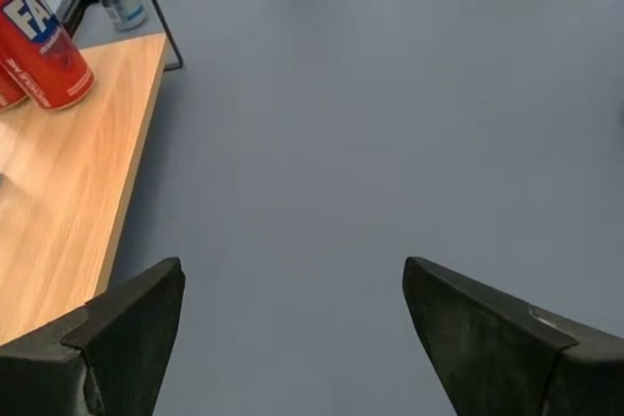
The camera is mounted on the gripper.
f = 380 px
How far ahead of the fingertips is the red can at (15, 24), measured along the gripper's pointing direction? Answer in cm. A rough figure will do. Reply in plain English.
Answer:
Something like 26 cm.
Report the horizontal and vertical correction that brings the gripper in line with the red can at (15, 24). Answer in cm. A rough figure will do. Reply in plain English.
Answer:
About 22 cm to the left and 10 cm up.
